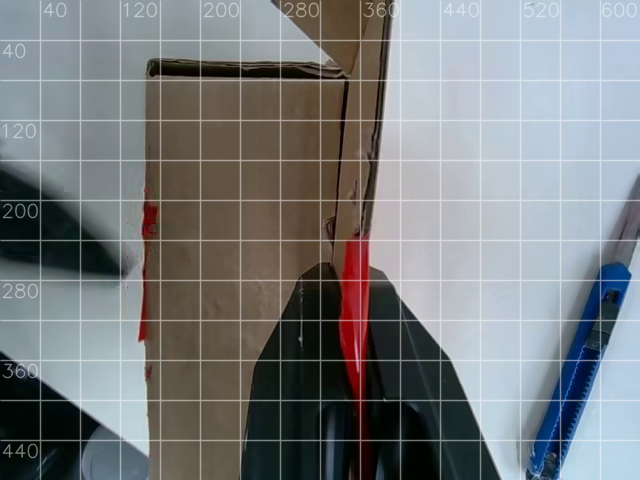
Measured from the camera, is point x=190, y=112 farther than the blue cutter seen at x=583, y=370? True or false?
False.
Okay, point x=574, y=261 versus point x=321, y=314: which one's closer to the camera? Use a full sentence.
Between point x=574, y=261 and point x=321, y=314, the one closer to the camera is point x=321, y=314.
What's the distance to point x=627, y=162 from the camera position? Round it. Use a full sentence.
The distance between the camera and point x=627, y=162 comes out to 7 in.
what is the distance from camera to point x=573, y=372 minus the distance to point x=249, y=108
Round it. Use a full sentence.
The difference in camera distance, point x=573, y=372 minus point x=249, y=108, is 3 in.
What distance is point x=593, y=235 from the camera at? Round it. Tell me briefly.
The camera sees point x=593, y=235 at a depth of 7 in.
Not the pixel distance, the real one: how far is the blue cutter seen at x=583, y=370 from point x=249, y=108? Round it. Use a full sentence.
A straight line from the blue cutter seen at x=583, y=370 to point x=249, y=108 would be 8 in long.
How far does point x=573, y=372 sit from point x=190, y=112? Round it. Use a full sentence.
The direct distance between point x=190, y=112 and point x=573, y=372 works out to 8 in.
